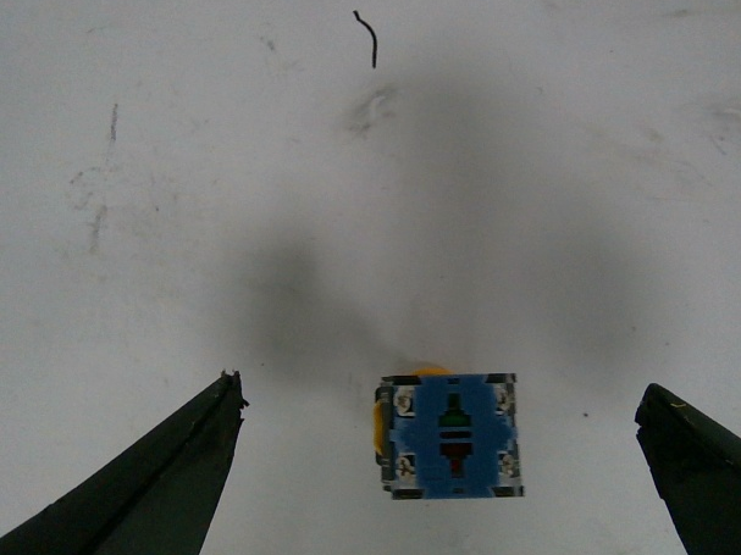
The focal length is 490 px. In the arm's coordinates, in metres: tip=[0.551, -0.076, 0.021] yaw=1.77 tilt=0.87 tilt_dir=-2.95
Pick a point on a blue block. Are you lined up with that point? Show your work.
Blue block: pixel (451, 434)
Spot straight below the gripper: (425, 389)
Error right in the image ≈ 0.006 m
Error up in the image ≈ -0.010 m
Image right, in the arm's axes = (cos(yaw), sin(yaw)) = (cos(1.77), sin(1.77)) = (-0.198, 0.980)
Image up, in the arm's axes = (-sin(yaw), cos(yaw)) = (-0.980, -0.198)
Move = error right × image right + error up × image up = 0.006 × (-0.198, 0.980) + (-0.010) × (-0.980, -0.198) = (0.009, 0.008) m
Goal = tip + move = (0.551, -0.076) + (0.009, 0.008) = (0.560, -0.068) m
Length of the move = √(0.009² + 0.008²) = 0.012 m
Lined up (within 0.02 m)? 0.012 < 0.02, so yes
